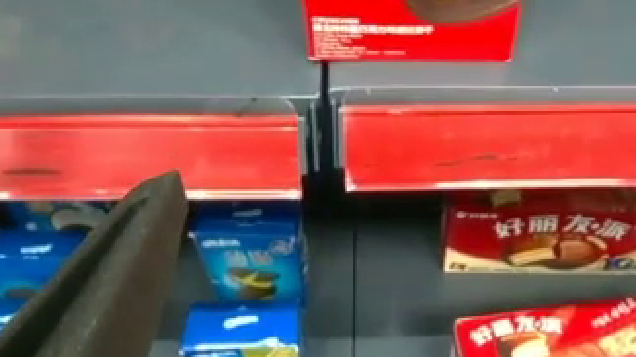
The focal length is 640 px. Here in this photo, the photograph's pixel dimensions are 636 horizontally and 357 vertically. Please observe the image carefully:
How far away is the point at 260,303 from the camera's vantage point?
0.525 m

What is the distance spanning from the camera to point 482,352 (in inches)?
18.45

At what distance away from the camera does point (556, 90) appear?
0.257m

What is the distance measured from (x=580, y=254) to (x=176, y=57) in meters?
0.449

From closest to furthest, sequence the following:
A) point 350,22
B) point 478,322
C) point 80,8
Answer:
point 350,22
point 80,8
point 478,322

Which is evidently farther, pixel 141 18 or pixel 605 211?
pixel 605 211

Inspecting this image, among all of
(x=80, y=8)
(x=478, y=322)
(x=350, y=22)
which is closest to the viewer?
(x=350, y=22)

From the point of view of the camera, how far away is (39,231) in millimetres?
623

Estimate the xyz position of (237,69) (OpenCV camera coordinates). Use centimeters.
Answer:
(-3.5, -4.8, 29.3)

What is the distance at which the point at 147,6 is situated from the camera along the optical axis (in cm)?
33.8

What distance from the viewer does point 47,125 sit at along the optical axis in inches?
11.76

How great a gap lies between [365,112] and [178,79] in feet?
0.286

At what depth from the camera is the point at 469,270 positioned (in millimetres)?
629

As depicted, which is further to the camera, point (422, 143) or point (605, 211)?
point (605, 211)

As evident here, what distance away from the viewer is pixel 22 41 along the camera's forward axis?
12.91 inches

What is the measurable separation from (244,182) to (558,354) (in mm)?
297

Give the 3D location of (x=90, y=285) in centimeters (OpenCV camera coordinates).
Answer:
(-3.1, 1.5, 9.1)

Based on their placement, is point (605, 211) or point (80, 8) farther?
point (605, 211)

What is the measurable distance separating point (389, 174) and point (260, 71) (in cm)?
7.3

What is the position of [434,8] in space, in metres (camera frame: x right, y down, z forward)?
(0.046, -0.067, 0.254)

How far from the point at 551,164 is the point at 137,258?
0.212 metres

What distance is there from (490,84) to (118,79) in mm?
164

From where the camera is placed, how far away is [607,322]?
0.467m
